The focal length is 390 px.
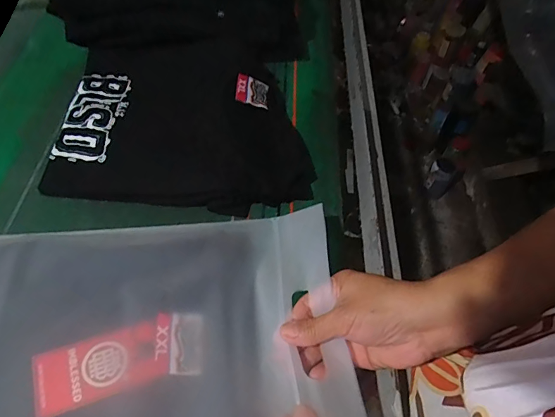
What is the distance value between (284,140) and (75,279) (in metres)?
0.26

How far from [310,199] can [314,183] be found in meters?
0.03

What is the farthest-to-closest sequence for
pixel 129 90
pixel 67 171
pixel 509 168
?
pixel 509 168 → pixel 129 90 → pixel 67 171

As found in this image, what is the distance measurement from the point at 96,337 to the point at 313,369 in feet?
0.58

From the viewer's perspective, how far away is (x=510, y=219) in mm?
1483

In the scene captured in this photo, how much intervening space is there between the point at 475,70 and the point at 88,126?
1.77 m

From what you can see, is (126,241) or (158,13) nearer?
(126,241)

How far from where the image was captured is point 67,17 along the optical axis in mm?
501

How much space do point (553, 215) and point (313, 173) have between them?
0.24m

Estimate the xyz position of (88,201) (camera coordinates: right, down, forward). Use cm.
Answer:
(-19.7, -0.7, 41.1)

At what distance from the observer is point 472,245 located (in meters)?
1.51

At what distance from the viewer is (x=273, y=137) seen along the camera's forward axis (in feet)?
1.47

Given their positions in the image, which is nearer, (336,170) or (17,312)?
(17,312)

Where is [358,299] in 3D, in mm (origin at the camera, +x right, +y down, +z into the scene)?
(62, 70, 303)

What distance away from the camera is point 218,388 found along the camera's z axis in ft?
0.99

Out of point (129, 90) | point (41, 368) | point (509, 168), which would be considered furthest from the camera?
point (509, 168)

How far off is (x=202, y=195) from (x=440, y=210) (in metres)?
1.45

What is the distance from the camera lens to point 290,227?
390mm

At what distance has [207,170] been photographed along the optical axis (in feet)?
1.31

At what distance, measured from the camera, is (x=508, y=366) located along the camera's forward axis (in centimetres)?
24.6

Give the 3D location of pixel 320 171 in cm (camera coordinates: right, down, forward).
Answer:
(5.1, -4.4, 47.1)

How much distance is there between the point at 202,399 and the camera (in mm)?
297

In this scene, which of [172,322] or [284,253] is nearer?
[172,322]
